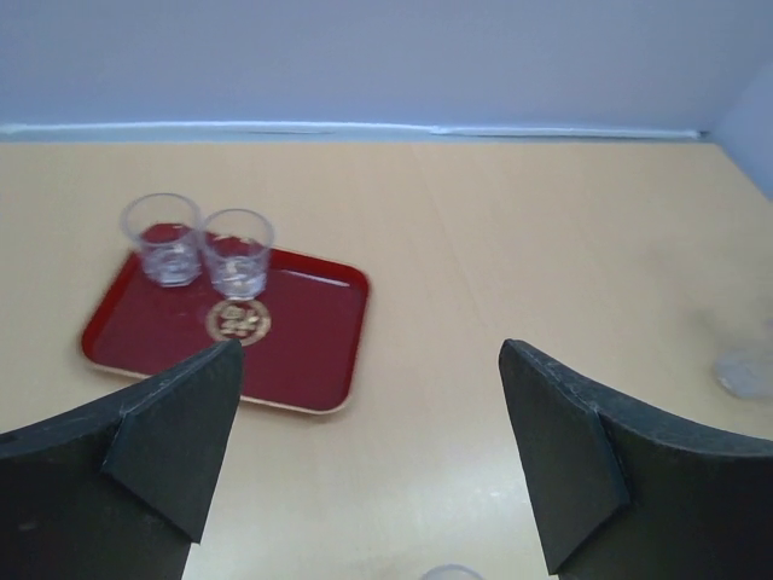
How far the fingers are from the tray seen at 302,351, in cm? It may not be in the frame, in which case answer "none". Looks like 29.8 centimetres.
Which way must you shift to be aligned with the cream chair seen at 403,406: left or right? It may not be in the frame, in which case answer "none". none
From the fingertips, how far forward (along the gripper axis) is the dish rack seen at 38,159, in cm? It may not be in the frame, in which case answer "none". none
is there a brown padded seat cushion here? No.
